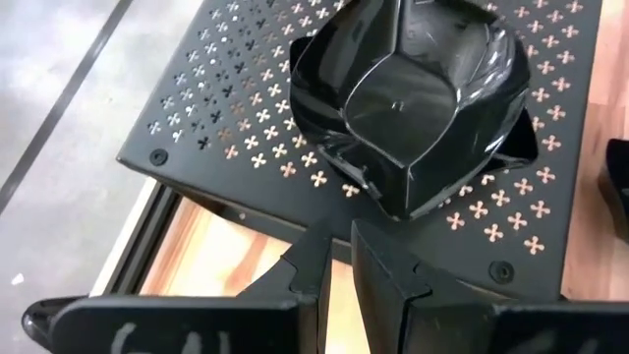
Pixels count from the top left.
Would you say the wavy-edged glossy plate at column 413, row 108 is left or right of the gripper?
right
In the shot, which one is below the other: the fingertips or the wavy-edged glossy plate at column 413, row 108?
the fingertips
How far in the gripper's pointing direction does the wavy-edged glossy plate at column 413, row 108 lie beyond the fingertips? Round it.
4cm
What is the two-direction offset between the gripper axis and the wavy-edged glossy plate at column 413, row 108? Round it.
right: 3cm and up: 4cm
